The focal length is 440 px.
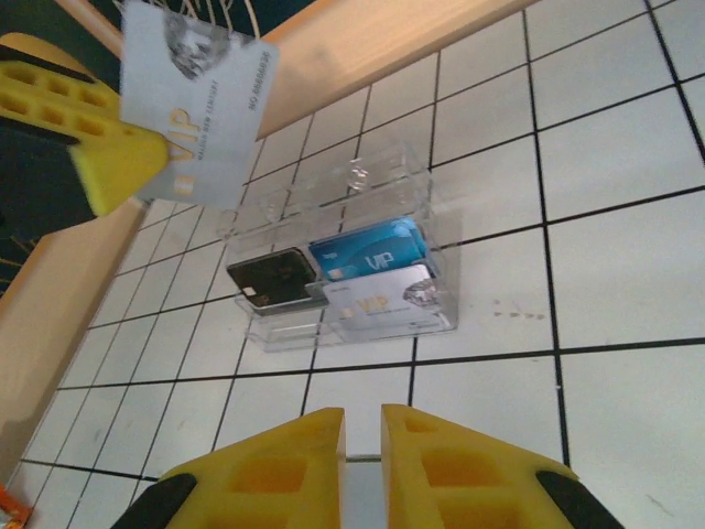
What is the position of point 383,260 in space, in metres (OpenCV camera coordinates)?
(0.023, -0.006, 0.321)

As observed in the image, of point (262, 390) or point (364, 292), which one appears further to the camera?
point (262, 390)

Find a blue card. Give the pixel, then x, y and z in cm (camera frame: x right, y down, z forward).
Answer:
[369,251], at (1.3, -1.3, 32.1)

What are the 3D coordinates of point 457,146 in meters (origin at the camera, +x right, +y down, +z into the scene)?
(0.101, -0.118, 0.417)

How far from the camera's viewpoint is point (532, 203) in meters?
0.334

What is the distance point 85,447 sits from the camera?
52.2 cm

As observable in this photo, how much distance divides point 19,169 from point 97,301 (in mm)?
686

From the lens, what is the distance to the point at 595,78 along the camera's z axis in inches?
14.26

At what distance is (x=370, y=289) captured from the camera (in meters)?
0.328

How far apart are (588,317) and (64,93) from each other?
0.296 m

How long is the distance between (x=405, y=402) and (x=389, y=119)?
337mm

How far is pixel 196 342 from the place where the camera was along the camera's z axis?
0.502 meters

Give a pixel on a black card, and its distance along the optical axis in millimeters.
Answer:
[270,277], 373 millimeters

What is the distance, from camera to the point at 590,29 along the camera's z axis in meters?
0.396

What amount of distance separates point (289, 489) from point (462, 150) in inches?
15.36

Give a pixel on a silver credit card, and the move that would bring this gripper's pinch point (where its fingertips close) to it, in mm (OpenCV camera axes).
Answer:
(199, 99), offset (-63, -102, 80)

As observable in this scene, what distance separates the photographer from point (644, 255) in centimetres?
26.7

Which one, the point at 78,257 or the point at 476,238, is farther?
the point at 78,257

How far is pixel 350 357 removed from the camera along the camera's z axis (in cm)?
36.0

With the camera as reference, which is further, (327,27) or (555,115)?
(327,27)
